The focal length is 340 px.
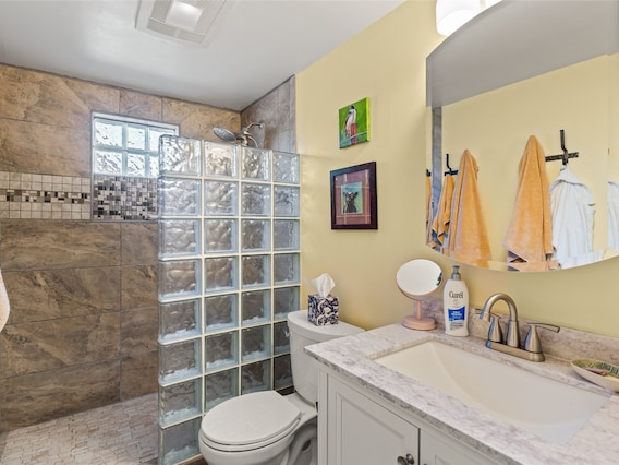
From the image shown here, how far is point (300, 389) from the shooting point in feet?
5.47

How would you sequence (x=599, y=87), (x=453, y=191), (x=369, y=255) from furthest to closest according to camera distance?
1. (x=369, y=255)
2. (x=453, y=191)
3. (x=599, y=87)

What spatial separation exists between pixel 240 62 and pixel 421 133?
1217mm

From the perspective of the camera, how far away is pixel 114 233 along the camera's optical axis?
234 cm

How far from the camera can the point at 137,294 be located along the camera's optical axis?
242 centimetres

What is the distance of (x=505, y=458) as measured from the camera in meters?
0.59

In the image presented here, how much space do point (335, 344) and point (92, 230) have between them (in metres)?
1.96

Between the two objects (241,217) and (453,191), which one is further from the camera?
(241,217)

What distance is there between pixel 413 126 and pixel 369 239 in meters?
0.55

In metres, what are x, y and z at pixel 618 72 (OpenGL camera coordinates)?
(0.83, 0.43, -0.92)

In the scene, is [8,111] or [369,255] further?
[8,111]

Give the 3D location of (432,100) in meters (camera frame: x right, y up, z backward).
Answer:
(0.49, 0.53, -1.35)

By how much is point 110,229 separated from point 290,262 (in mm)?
1294

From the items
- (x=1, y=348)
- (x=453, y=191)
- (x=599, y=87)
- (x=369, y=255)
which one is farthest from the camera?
(x=1, y=348)

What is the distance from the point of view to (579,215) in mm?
981

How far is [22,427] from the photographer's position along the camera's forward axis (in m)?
2.07

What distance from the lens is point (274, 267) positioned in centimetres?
201

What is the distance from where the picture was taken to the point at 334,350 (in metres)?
1.08

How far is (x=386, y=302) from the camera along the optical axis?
61.8 inches

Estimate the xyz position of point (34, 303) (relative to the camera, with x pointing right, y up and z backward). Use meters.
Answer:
(-1.72, -0.45, -2.09)

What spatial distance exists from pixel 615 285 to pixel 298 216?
4.96 ft

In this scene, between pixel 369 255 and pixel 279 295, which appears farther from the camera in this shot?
pixel 279 295

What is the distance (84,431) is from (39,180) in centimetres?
158
